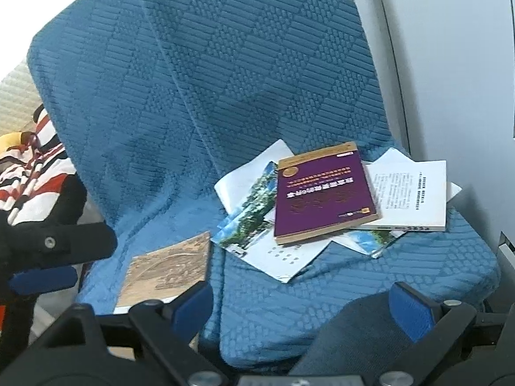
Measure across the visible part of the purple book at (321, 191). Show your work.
Actual span ≈ 14.6 cm
Edge pixels: (276, 203), (366, 180)
Apparent span = √((366 - 276)² + (203 - 180)²) = 93 px
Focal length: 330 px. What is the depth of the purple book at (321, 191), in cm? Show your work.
Depth = focal length · actual span / apparent span = 330 · 14.6 / 93 = 51.8 cm
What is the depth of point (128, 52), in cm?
49.9
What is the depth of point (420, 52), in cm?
51.6
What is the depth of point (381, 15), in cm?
56.4
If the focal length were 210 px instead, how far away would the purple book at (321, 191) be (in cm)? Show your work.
Depth = focal length · actual span / apparent span = 210 · 14.6 / 93 = 33.0 cm
